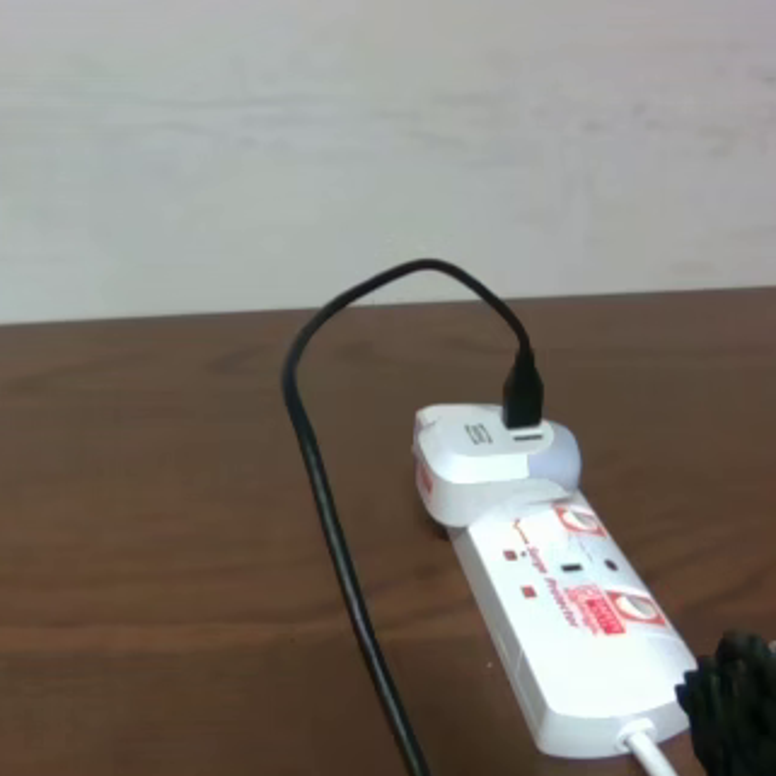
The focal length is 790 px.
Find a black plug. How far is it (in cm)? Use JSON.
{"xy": [525, 385], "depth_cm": 34.9}
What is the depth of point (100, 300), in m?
0.590
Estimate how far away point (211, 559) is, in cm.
36.7
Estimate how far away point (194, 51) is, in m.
0.509
